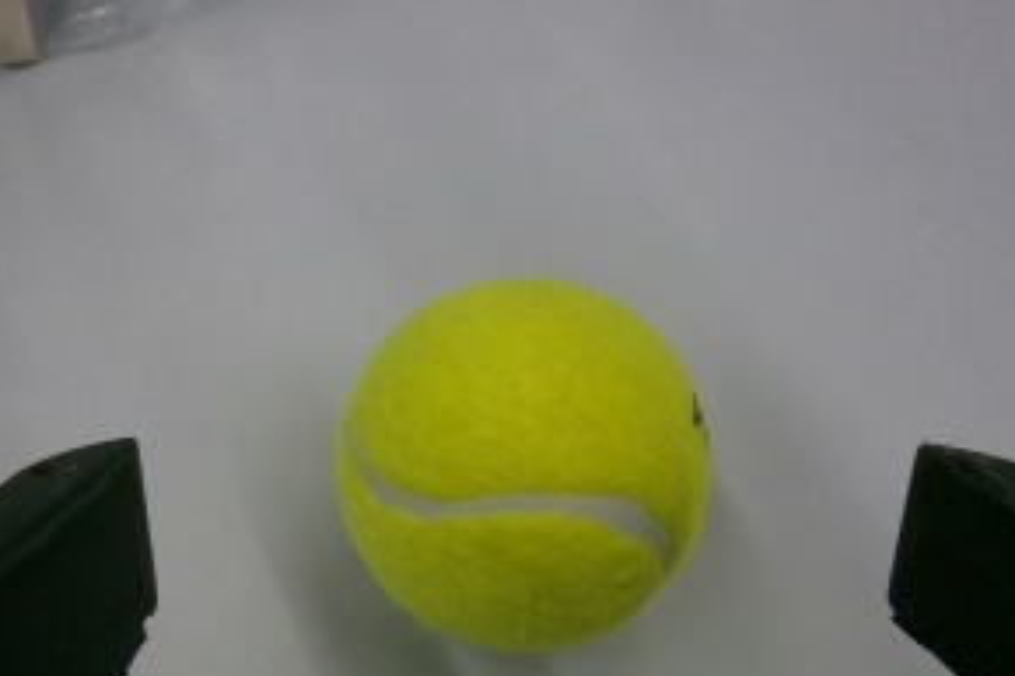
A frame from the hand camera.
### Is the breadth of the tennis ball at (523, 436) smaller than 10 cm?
yes

